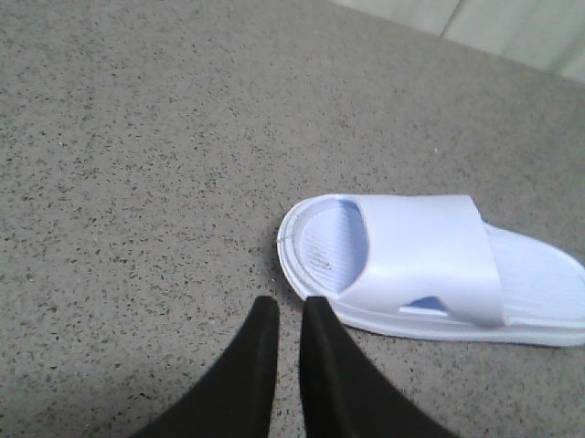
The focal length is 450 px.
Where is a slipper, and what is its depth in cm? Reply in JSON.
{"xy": [407, 266], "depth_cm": 25.9}
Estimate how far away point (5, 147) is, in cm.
27.9
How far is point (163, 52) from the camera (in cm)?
38.6
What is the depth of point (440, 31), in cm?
58.5
